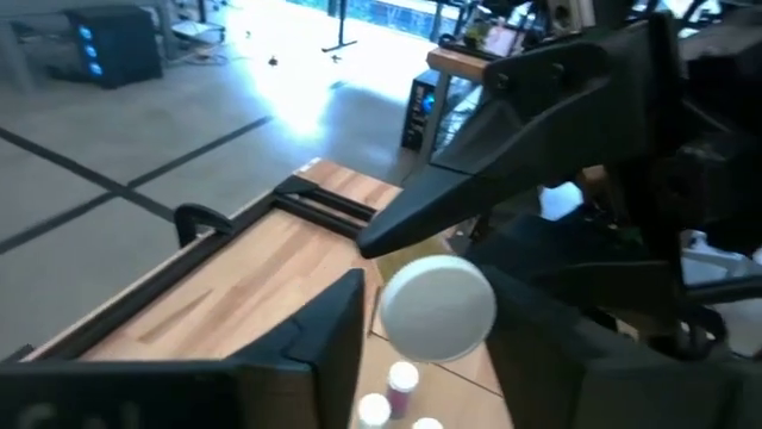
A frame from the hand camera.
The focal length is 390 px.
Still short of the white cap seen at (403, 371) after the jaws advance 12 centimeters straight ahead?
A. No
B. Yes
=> B. Yes
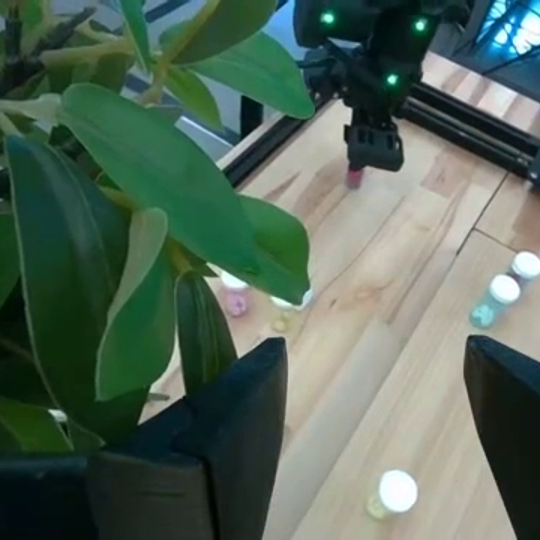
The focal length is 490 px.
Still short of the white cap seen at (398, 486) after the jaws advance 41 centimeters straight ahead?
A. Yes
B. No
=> B. No
